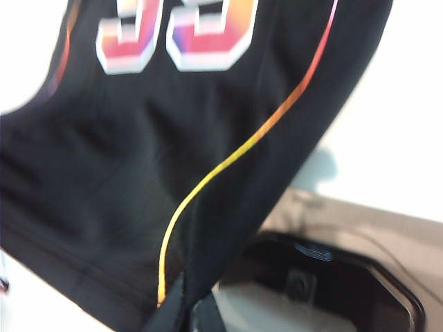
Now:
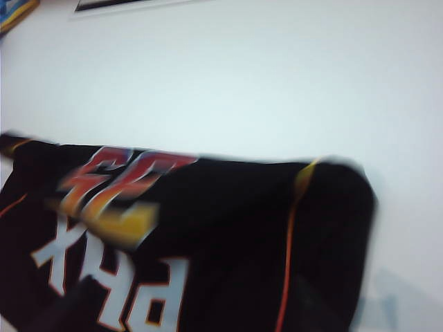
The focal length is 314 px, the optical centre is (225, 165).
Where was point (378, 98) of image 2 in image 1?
out of view
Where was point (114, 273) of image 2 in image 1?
out of view
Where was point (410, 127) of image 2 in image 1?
out of view
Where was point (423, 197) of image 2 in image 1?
out of view
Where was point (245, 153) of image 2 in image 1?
out of view
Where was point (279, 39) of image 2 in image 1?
out of view
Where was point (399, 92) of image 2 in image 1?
out of view
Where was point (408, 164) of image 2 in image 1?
out of view
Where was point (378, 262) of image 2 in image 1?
out of view
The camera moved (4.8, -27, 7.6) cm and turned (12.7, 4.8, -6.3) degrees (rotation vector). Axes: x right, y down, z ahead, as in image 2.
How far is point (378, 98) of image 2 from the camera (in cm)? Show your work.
Same point in image 1: out of view, so can't triangulate
Depth by eye ≈ 24.9 cm
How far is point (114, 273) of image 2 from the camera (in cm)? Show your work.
Same point in image 1: out of view, so can't triangulate
Depth by eye ≈ 29.4 cm
